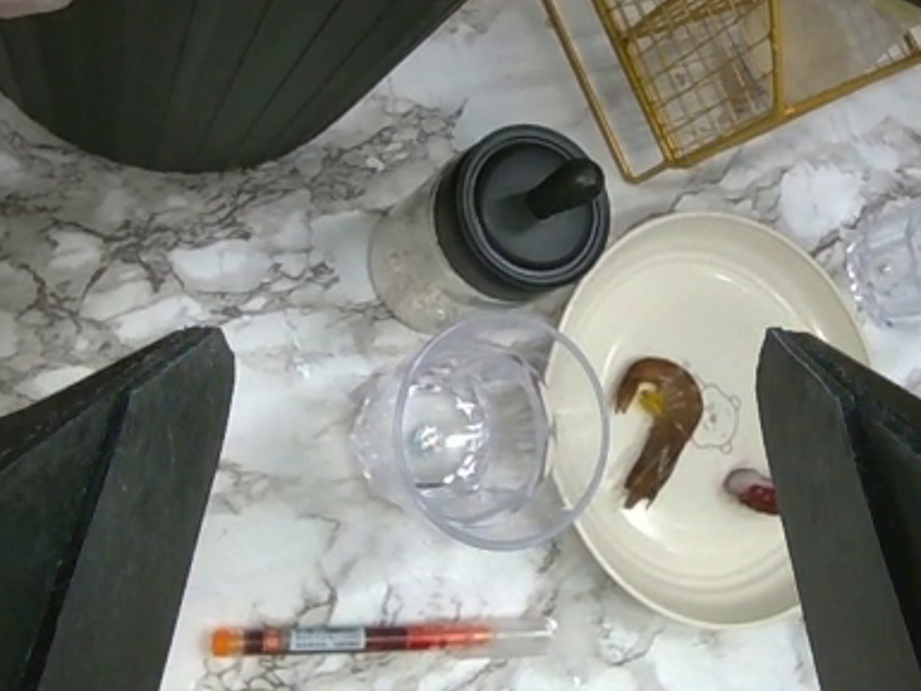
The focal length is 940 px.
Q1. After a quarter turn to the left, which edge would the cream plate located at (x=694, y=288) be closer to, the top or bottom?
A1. Top

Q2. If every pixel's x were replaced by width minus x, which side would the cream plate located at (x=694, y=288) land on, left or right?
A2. Left

